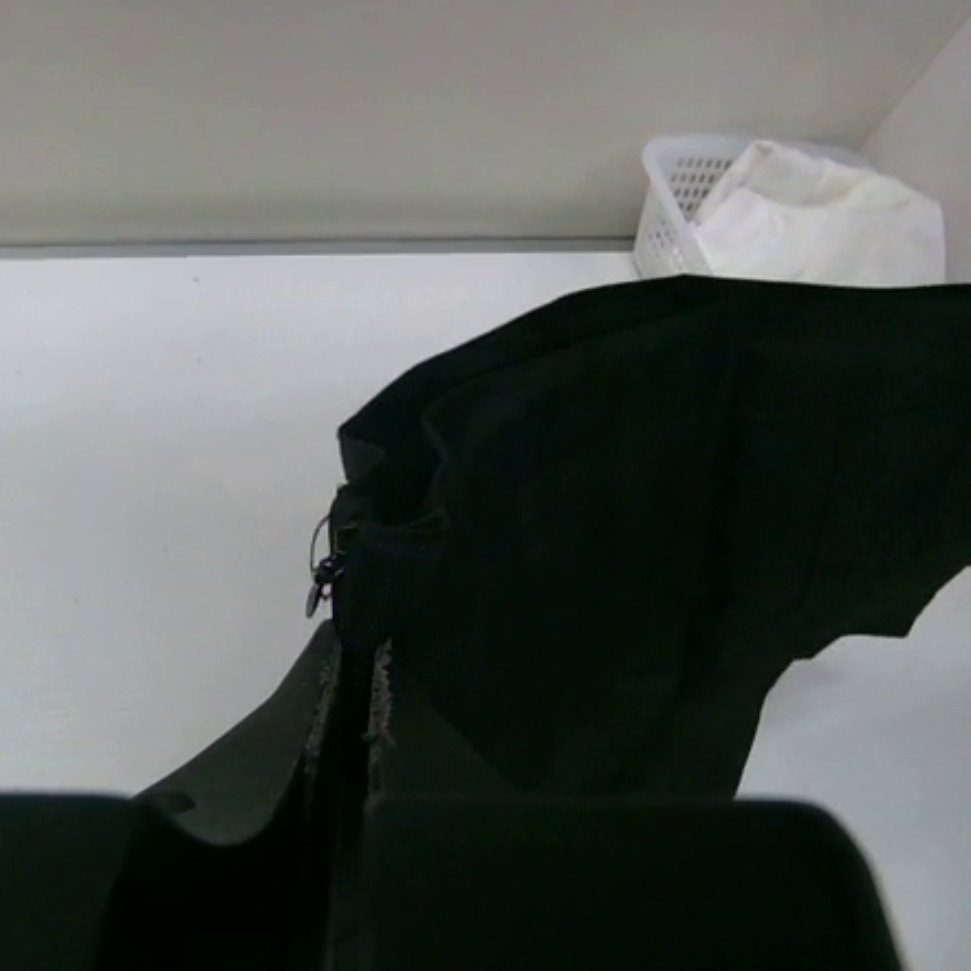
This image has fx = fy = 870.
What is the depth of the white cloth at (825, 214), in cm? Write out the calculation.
Physical size ≈ 20.6 cm
Opposite edges: (700, 204), (944, 225)
Apparent size = √((944 − 700)² + (225 − 204)²) = 245 px
Distance from the camera = focal length × physical size ÷ apparent size = 870 × 20.6 ÷ 245 = 73.2 cm
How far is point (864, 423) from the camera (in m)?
0.24
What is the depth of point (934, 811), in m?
0.62
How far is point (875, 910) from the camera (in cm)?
3.2
